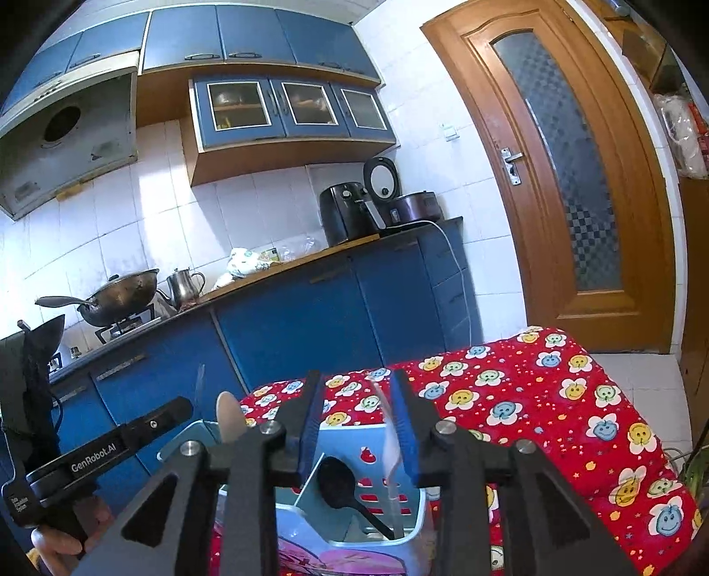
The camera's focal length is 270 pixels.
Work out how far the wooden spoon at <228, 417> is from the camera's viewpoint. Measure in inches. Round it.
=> 6 inches
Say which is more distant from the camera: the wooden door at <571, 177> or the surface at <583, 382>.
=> the wooden door at <571, 177>
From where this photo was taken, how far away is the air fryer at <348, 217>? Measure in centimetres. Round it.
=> 112 centimetres
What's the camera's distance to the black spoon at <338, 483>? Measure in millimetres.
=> 146 millimetres
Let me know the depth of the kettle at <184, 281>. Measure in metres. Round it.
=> 0.90 metres
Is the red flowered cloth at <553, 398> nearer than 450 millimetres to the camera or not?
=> yes
